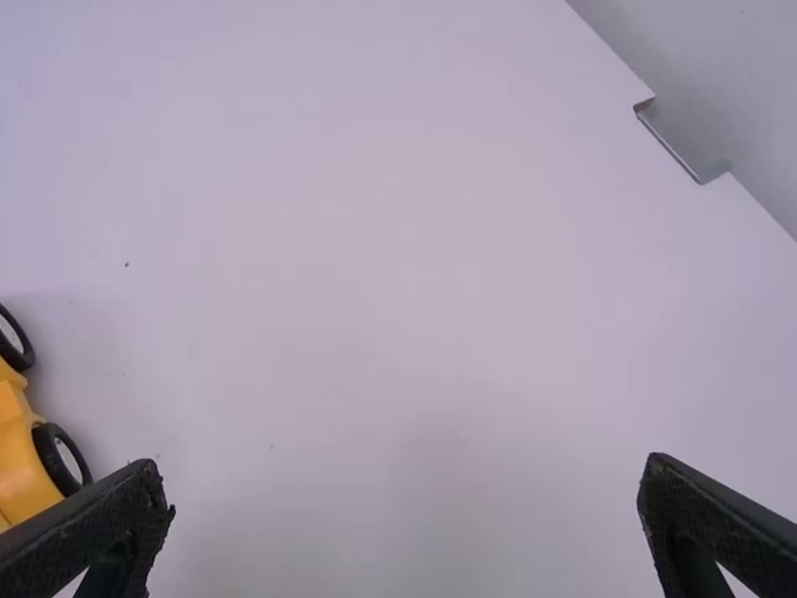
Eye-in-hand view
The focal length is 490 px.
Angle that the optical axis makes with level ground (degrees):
61
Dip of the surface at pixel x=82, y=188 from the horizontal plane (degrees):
0
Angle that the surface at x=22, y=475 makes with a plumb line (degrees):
73
